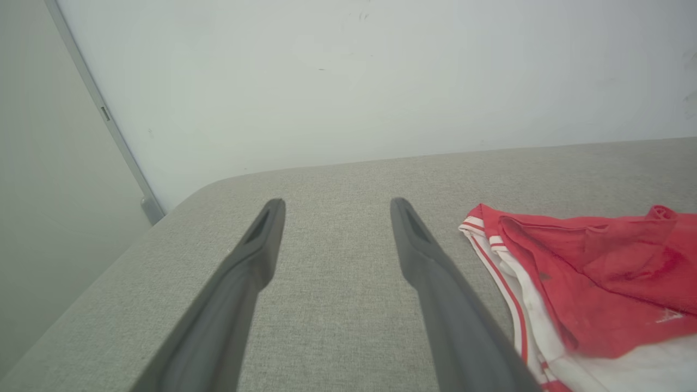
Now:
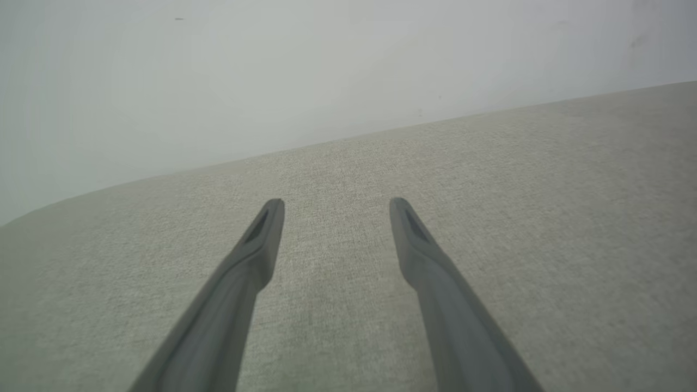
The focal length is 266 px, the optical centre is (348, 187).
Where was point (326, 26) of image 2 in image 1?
[418, 76]
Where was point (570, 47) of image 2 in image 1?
[620, 96]
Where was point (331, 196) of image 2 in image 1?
[420, 183]
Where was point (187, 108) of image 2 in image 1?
[315, 124]
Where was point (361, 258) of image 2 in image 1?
[438, 210]
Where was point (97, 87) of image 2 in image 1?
[262, 106]
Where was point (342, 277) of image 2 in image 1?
[428, 216]
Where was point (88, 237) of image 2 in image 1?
[283, 191]
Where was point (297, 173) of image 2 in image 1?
[397, 171]
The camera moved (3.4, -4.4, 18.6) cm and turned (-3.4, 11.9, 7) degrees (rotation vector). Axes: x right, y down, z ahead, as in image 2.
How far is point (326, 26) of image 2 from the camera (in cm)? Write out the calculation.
Same point in image 1: (418, 76)
Lens distortion: small
Corrected for the turn = (418, 76) rotated by (3.4, -11.9, -7) degrees = (348, 56)
Shift in y = 56 - 26 = 30 px
Pixels from centre = 56 - 187 = -131 px
Depth = (focal length * move down - pixels from centre * move ahead) / shift = (266 * (-4.4) - (-131) * 18.6) / 30 = (-1170.4 - (-2436.6)) / 30 = 1266.2 / 30 = 42.2 cm
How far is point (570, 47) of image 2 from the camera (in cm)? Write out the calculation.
Same point in image 1: (620, 96)
Lens distortion: too large to triangulate
Depth ~ 49.1 cm
